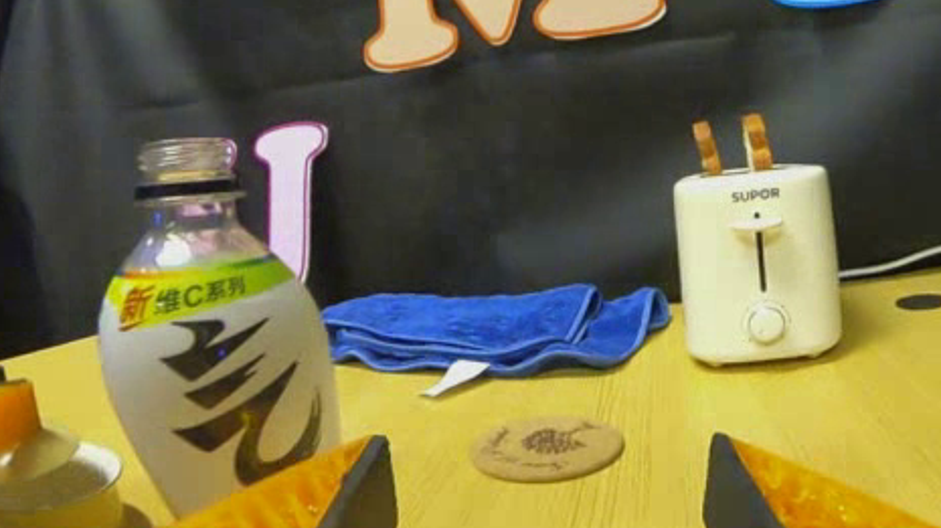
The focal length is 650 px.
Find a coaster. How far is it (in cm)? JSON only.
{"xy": [547, 448], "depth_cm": 37.8}
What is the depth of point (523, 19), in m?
0.77
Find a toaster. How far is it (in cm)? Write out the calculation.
Location: (757, 266)
Endpoints: (678, 245), (834, 233)
Size in pixels = √((834 - 678)² + (245 - 233)²) = 156 px
Physical size ≈ 12.2 cm
Distance = focal length × physical size / size in pixels = 650 × 12.2 / 156 = 50.8 cm
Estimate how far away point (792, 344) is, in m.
0.46
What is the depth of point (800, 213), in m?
0.46
